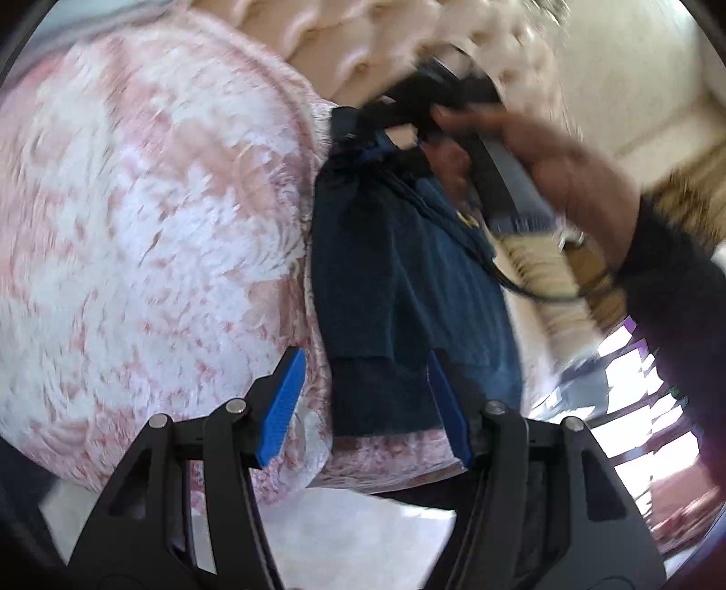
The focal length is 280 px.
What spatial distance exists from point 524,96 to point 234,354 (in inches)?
32.83

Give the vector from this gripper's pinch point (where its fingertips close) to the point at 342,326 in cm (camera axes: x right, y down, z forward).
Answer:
(-1.5, -0.9, 4.8)

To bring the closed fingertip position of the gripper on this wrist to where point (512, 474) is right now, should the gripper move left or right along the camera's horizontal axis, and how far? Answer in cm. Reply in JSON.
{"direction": "right", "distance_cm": 3.4}

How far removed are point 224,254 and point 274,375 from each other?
7.5 cm

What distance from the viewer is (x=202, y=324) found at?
112 millimetres

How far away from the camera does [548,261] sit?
0.88m

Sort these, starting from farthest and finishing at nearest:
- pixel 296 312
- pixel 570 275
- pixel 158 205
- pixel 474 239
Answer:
pixel 570 275
pixel 474 239
pixel 296 312
pixel 158 205

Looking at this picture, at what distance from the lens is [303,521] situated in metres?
0.55

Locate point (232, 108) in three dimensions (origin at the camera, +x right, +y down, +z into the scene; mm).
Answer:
(-106, -141, 170)

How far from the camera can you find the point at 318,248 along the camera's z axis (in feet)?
0.65

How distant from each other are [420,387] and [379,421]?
0.04 m

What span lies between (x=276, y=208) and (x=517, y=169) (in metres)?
0.16

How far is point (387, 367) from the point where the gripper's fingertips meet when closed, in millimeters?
49

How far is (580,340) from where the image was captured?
72.3 cm

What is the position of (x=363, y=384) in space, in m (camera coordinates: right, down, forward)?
(-0.002, 0.061, 0.167)

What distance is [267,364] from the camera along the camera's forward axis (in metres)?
0.14

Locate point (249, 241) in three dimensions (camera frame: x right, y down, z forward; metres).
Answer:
(-0.066, -0.026, 0.148)

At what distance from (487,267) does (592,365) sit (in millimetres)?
1215

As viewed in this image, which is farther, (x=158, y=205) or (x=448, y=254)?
(x=448, y=254)

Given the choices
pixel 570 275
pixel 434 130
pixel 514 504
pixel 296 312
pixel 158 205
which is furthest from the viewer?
pixel 570 275

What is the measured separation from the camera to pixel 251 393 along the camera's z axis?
0.08 metres

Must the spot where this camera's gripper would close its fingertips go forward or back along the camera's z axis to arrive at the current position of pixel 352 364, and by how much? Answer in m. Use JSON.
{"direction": "forward", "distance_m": 0.039}

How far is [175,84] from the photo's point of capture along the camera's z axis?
0.13m

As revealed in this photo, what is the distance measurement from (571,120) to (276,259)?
4.438 ft

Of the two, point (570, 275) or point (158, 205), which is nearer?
point (158, 205)

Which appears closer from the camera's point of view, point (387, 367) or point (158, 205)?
point (158, 205)

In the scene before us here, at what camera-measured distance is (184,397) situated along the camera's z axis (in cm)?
9.4
